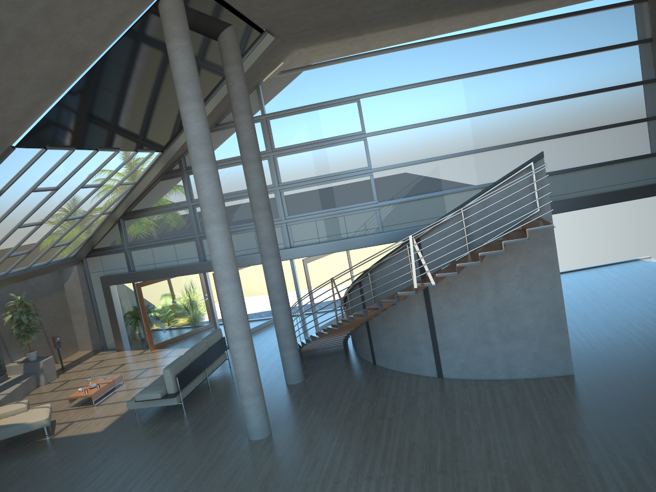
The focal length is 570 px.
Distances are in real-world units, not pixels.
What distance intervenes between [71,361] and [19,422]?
20.6ft

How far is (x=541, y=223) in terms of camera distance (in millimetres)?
8192

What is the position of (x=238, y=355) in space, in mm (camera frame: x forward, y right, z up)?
(8887, -1393, -1704)

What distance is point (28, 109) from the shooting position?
336 inches

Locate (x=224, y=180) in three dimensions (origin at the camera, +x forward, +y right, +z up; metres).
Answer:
(15.21, -2.76, 1.75)

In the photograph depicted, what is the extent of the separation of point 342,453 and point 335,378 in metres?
3.11

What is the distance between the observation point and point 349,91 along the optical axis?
47.0ft

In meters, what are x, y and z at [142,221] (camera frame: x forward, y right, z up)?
(16.16, -5.23, 0.69)

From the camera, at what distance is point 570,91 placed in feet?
46.2

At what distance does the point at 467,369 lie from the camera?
986 centimetres

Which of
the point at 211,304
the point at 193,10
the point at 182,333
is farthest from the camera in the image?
the point at 182,333

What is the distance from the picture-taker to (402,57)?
14.1 metres

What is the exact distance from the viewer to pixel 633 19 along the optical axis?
546 inches

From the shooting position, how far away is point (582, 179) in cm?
1431

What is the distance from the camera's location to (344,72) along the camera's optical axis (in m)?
14.3

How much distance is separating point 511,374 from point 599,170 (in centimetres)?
724

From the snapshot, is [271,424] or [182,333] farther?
[182,333]

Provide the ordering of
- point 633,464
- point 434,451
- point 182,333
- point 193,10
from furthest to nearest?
1. point 182,333
2. point 193,10
3. point 434,451
4. point 633,464

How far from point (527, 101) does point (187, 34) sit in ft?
29.6

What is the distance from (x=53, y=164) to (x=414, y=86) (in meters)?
8.37

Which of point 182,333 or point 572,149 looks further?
point 182,333

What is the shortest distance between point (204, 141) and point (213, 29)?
287 cm
